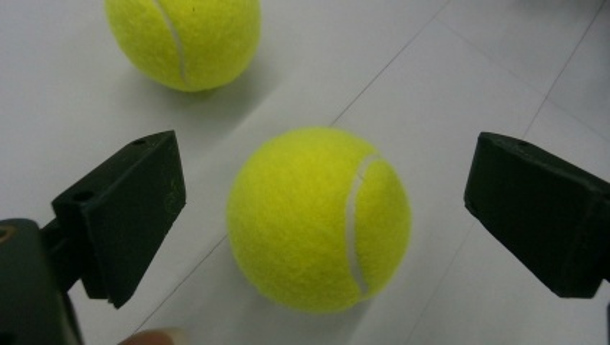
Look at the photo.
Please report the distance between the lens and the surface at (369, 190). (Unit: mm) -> 93 mm, roughly.
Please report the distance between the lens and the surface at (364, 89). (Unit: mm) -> 185 mm, roughly.
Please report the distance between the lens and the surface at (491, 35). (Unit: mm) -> 221 mm, roughly.
